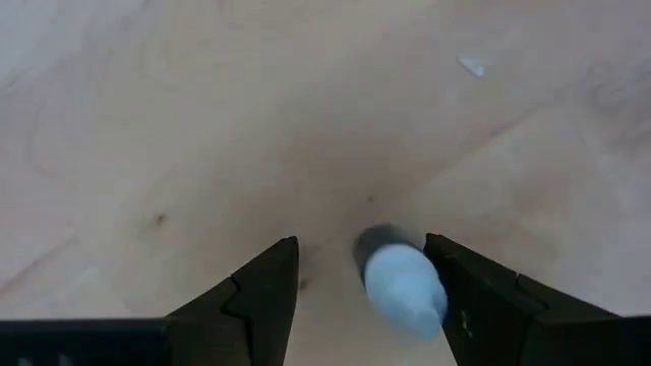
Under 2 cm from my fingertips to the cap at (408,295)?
no
